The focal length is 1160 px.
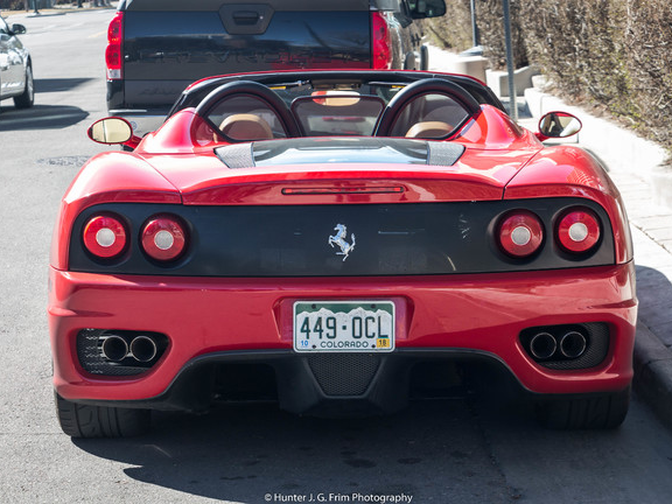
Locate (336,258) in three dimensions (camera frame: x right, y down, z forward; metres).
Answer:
(0.00, 0.02, 3.69)

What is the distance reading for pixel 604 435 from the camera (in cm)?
425

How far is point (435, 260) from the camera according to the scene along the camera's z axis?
3699 millimetres

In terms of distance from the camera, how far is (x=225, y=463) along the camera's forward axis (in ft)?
13.1

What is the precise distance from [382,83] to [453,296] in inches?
77.1

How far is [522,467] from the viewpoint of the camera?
3.93 meters

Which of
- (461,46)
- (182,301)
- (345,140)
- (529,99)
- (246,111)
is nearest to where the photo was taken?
(182,301)

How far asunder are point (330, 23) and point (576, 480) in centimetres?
630

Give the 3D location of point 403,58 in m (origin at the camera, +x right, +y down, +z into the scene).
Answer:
(0.68, -1.95, 11.76)

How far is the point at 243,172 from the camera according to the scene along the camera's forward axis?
3.73m

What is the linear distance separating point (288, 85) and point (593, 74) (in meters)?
7.48

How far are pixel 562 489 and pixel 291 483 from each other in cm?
88

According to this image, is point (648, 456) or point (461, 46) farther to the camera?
point (461, 46)

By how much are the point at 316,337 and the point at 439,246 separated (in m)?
0.48

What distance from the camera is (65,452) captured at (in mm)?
4115

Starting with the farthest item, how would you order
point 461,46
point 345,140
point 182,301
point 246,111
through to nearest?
point 461,46 → point 246,111 → point 345,140 → point 182,301

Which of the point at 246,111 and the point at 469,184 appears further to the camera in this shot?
the point at 246,111

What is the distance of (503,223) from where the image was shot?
147 inches

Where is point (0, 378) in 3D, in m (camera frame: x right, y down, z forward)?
(-1.45, 0.55, 5.03)

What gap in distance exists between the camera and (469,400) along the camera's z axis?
14.9 feet

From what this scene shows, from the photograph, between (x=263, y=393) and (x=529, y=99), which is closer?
(x=263, y=393)

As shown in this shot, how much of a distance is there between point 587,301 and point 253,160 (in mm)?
1194

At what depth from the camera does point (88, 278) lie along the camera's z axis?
12.3 feet
